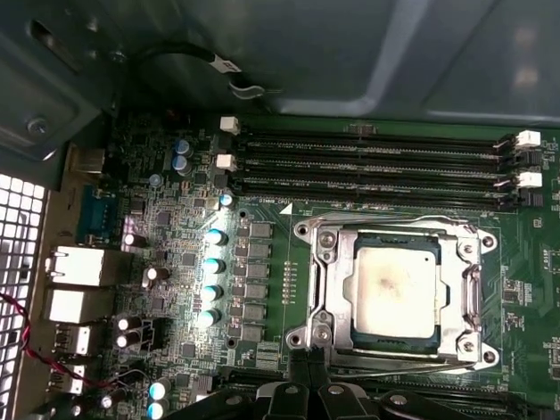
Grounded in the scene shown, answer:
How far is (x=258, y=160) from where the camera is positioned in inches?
7.51

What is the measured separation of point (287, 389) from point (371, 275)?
0.277 feet

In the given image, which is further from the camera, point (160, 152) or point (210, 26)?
point (160, 152)

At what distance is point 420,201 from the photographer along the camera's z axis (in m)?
0.183

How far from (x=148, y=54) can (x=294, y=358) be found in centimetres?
13.5

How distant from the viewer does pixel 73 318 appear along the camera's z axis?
157mm

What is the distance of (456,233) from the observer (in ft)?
0.581

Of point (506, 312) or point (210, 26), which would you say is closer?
point (210, 26)

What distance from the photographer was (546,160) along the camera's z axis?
0.184 meters

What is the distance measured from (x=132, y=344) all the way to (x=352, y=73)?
167 mm

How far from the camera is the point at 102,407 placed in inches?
6.92

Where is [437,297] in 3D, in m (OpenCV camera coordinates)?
(0.076, 0.042, 0.169)

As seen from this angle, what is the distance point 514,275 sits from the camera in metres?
0.175

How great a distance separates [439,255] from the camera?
0.568ft

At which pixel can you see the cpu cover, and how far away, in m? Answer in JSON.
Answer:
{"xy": [330, 292], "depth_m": 0.174}

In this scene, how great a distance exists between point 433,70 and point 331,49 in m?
0.044

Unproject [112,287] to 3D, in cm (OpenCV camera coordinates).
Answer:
(-8.7, 4.0, 18.2)

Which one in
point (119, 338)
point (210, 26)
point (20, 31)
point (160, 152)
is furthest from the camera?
point (160, 152)
